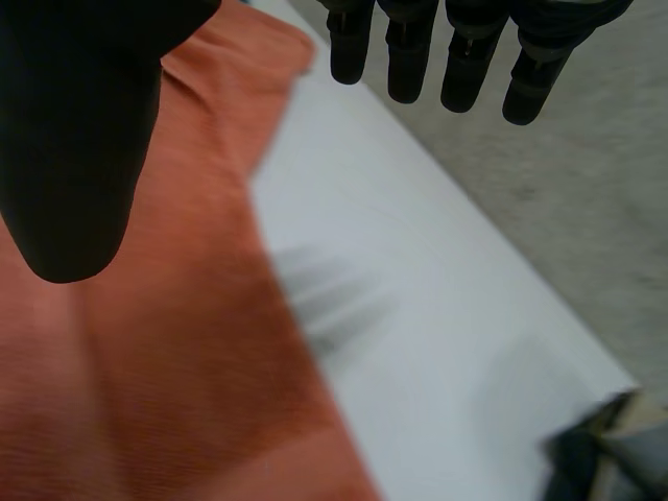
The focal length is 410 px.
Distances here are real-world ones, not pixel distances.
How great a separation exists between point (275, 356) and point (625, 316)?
589 millimetres

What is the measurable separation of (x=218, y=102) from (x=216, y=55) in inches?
3.63

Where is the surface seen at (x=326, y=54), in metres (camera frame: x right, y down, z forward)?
(-0.008, -0.344, 0.733)

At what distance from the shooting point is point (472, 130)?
68.3cm

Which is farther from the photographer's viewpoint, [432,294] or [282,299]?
[432,294]

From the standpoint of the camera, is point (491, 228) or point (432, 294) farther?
point (491, 228)

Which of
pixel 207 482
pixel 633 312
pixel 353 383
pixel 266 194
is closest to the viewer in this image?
pixel 207 482

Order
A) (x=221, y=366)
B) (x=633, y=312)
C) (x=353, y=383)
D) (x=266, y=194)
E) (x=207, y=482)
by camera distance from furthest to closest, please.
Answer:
(x=633, y=312) > (x=266, y=194) > (x=353, y=383) > (x=221, y=366) > (x=207, y=482)

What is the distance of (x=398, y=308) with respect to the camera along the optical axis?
35.7 centimetres

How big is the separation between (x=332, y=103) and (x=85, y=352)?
0.486 m

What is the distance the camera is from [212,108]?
38.2 centimetres

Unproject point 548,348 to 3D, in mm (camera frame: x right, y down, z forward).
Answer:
(263, 122, 493)

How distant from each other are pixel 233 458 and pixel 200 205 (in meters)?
0.170

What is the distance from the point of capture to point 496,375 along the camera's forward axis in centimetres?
38.1

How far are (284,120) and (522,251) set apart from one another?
0.447 meters

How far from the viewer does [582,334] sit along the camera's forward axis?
0.607 m

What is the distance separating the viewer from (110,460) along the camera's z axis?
17.0 centimetres

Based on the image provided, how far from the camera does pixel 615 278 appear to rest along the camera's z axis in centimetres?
60.1

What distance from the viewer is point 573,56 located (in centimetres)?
58.2

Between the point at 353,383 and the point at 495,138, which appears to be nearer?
the point at 353,383

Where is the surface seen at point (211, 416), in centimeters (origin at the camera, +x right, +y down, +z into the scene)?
(-6.0, 8.5, 20.5)

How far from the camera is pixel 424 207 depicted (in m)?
0.544
